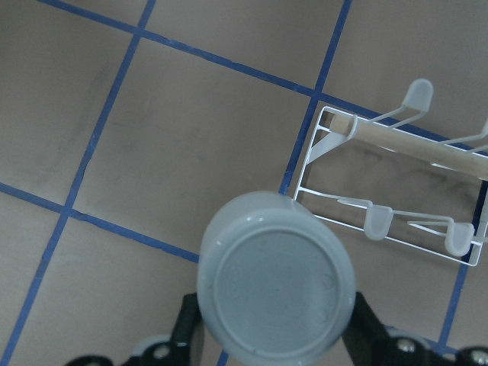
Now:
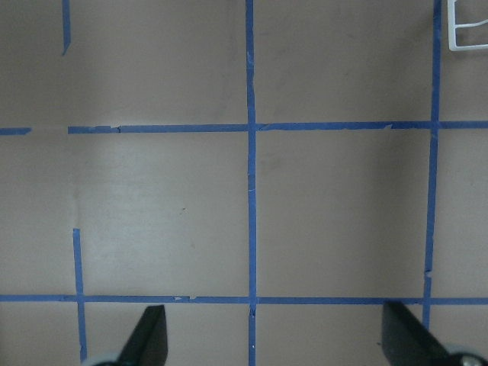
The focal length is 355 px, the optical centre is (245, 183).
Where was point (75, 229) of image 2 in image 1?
out of view
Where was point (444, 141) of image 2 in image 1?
hidden
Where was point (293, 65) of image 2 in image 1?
[132, 165]
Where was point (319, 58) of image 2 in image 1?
[160, 168]
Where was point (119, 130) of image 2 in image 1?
out of view
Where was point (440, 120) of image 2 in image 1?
hidden
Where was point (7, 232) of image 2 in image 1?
out of view
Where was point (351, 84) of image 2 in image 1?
[183, 205]
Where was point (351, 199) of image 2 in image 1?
[140, 328]
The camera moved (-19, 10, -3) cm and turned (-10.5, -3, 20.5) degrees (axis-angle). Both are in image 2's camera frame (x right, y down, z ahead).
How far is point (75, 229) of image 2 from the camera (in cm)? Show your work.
In image 1: out of view, so can't triangulate
Depth ≈ 49.9 cm
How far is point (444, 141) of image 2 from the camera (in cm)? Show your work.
In image 1: hidden, so can't triangulate
Depth ≈ 46.5 cm
